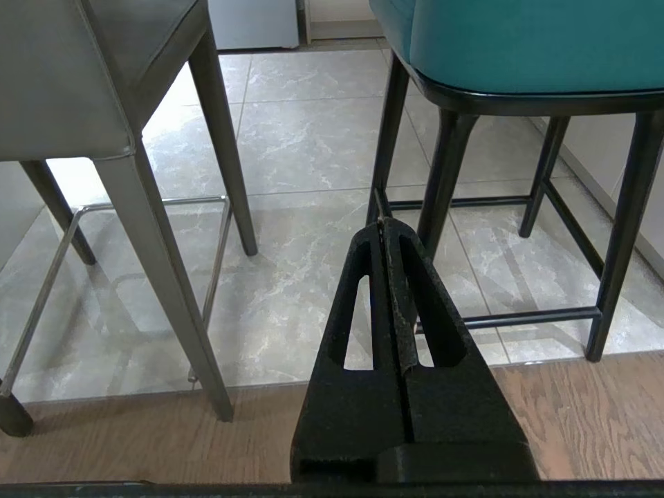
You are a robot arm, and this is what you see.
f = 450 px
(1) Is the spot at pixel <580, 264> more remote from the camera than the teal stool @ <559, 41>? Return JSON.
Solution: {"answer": true}
